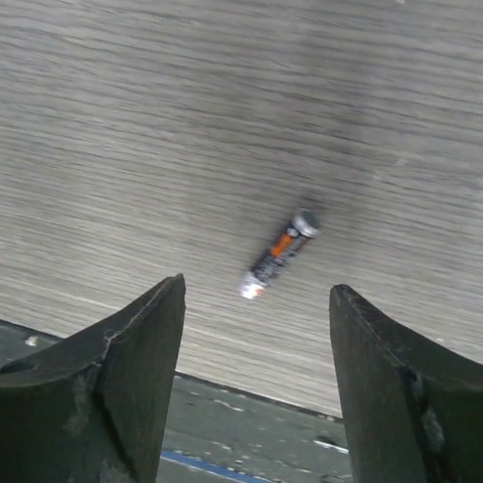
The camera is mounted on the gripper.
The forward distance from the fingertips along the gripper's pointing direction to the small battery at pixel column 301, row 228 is 1.0 inches.
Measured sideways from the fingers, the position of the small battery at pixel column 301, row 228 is 0.7 inches to the right.
